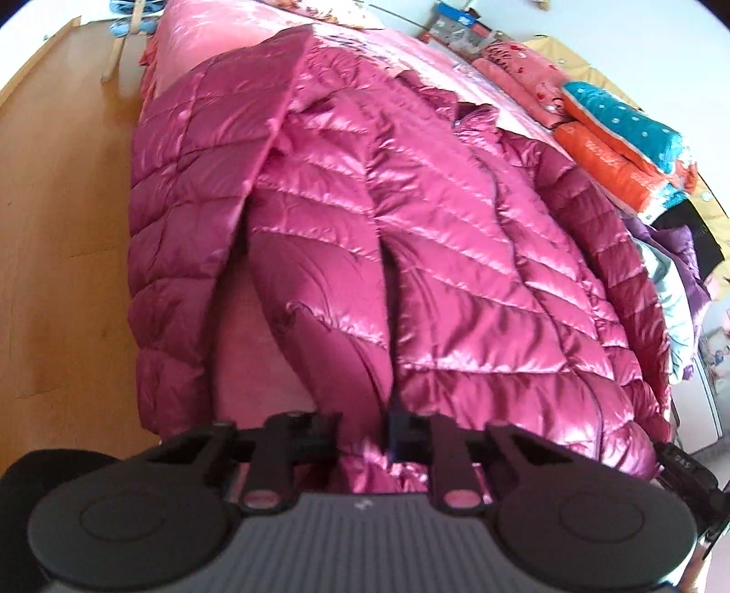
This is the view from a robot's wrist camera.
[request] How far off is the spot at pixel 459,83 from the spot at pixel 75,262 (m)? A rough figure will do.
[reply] 1.15
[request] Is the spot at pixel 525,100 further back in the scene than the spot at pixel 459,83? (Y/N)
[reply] Y
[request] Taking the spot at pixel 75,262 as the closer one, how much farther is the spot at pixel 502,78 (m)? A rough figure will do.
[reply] 0.80
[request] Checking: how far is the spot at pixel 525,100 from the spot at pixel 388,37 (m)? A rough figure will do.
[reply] 0.86
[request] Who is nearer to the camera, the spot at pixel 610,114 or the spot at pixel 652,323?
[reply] spot at pixel 652,323
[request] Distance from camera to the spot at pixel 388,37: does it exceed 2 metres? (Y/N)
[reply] N
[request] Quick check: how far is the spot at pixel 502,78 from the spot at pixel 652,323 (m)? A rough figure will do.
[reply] 1.67
